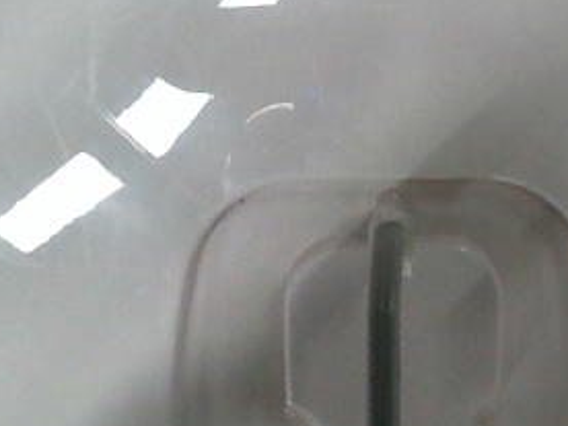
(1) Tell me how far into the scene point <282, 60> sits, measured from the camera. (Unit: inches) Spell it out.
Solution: seven inches
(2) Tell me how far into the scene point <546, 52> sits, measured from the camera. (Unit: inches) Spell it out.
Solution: seven inches
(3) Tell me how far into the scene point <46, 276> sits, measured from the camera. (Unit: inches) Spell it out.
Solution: seven inches
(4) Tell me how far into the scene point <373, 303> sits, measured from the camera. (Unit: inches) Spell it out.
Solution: six inches
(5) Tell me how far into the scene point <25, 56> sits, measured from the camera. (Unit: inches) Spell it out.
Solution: seven inches
